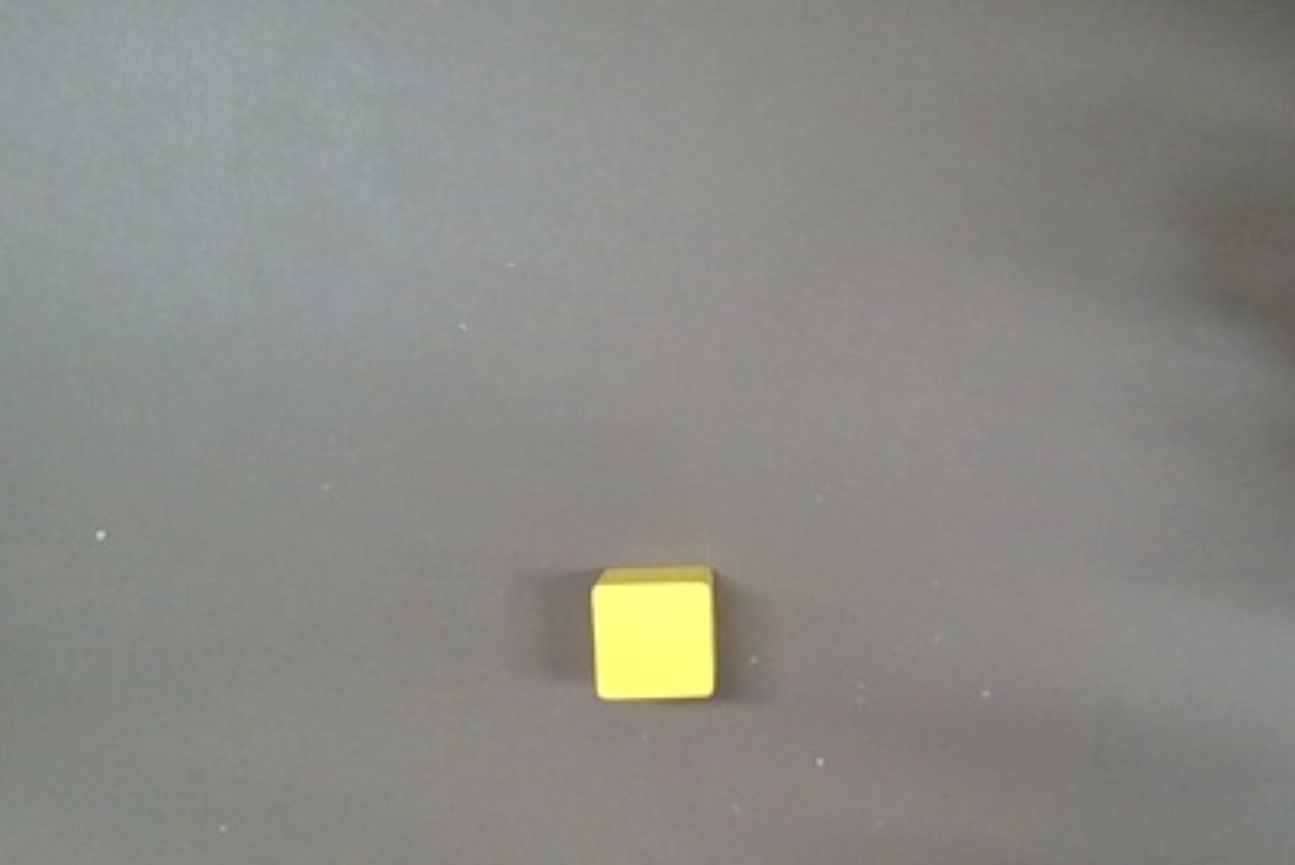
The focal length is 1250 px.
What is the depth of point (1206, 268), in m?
0.562
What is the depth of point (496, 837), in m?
0.586
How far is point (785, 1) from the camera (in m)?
0.543
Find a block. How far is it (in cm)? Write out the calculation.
Position in the image: (653, 612)
Opposite edges: (651, 571), (657, 699)
Size in the image = √((657 − 651)² + (699 − 571)²) = 128 px
Real size ≈ 5.4 cm
Distance = focal length × real size ÷ size in the image = 1250 × 5.4 ÷ 128 = 52.7 cm
